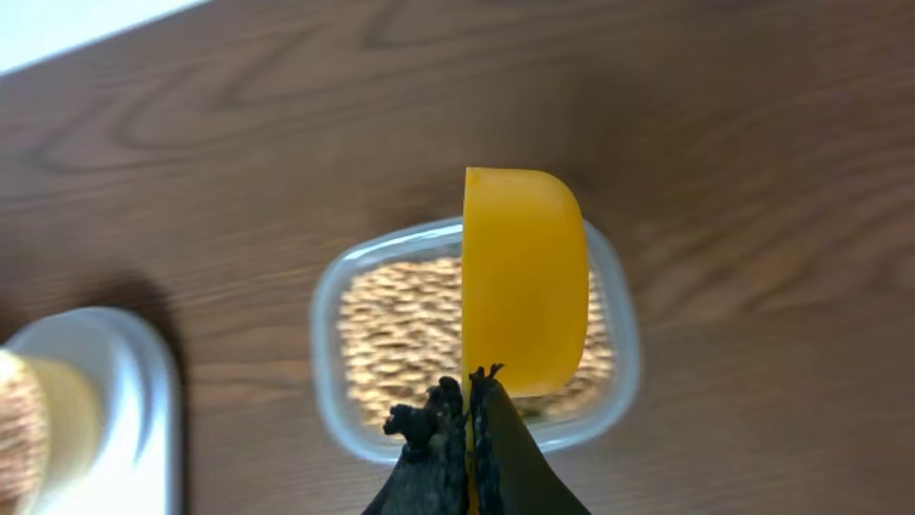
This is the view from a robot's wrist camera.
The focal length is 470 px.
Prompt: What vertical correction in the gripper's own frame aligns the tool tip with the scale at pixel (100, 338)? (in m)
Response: 0.114 down

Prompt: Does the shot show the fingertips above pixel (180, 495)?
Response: yes

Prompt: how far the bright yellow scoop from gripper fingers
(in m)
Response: 0.047

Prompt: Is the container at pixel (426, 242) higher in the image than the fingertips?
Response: yes

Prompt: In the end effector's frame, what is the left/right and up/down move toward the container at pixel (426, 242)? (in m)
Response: 0.015 to the left and 0.028 down

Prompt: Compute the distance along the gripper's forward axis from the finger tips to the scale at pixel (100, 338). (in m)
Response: 0.193

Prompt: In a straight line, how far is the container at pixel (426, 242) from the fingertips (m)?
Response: 0.164

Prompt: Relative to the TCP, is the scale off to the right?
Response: no

